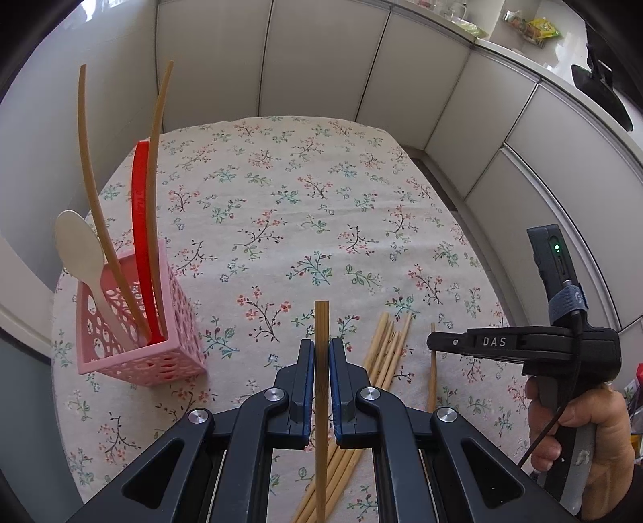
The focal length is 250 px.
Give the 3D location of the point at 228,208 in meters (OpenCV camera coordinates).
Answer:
(-0.126, -0.099, 0.303)

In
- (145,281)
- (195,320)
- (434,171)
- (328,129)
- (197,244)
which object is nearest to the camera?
(145,281)

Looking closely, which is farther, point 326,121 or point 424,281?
point 326,121

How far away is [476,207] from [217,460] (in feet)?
3.492

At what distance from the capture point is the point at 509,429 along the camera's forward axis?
0.214 m

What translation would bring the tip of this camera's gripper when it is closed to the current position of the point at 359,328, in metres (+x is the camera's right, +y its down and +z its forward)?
(0.037, 0.012, 0.121)

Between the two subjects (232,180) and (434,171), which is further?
(434,171)

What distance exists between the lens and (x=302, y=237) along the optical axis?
30.1 cm

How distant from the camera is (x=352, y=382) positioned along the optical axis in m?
0.088

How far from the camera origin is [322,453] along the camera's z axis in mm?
113

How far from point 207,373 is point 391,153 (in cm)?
50.6

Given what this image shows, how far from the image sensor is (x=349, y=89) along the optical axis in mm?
744

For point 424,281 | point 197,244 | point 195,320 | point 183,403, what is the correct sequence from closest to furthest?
point 183,403, point 195,320, point 197,244, point 424,281

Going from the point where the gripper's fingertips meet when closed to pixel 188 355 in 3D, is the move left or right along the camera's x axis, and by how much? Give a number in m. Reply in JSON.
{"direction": "left", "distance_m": 0.090}

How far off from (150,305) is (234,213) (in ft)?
0.624

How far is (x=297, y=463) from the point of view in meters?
0.174

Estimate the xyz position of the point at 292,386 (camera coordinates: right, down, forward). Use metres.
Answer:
(-0.012, 0.039, 0.087)

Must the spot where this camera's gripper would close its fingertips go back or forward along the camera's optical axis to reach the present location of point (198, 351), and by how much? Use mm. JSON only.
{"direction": "forward", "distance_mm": 57}

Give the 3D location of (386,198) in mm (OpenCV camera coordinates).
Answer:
(102, -136, 375)

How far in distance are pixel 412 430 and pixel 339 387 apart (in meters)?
0.032

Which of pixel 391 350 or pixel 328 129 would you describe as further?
pixel 328 129

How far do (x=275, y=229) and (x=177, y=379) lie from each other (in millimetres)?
205

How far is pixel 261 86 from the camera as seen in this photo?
2.219ft

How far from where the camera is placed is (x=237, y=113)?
2.458 ft

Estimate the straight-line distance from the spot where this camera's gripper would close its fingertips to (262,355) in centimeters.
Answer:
10.8

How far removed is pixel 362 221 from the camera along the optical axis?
0.336 metres

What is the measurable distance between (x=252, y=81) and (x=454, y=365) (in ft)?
3.271
